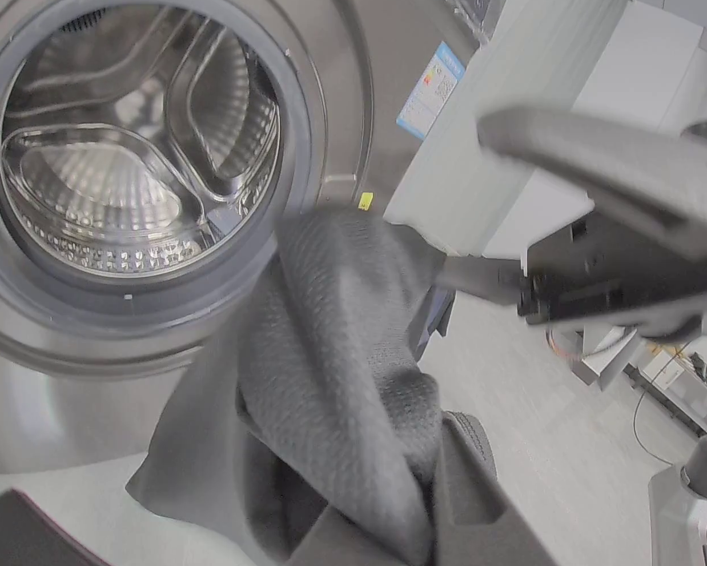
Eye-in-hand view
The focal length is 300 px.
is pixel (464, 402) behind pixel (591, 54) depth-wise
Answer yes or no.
no
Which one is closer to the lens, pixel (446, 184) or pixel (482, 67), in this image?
pixel (482, 67)
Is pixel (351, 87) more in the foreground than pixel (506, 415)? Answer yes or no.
yes
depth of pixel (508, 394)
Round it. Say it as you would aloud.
one hundred six centimetres
